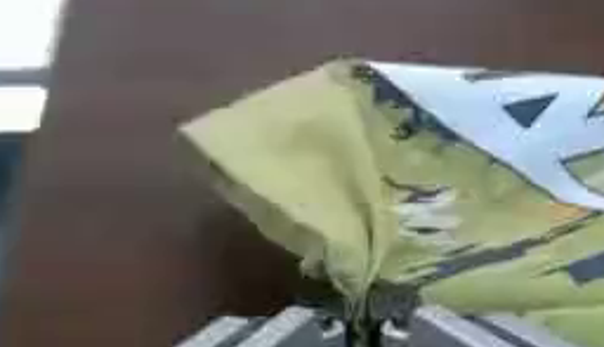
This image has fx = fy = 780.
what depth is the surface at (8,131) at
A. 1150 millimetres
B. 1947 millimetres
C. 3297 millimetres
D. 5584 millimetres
A

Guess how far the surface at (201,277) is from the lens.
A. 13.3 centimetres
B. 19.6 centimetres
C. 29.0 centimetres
C

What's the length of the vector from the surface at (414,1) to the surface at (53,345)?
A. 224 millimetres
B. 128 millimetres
A

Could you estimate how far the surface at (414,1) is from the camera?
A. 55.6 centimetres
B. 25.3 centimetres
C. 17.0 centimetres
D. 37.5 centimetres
D

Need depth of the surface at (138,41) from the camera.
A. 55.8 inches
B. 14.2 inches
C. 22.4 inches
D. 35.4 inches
B

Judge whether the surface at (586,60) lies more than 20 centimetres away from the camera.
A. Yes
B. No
A

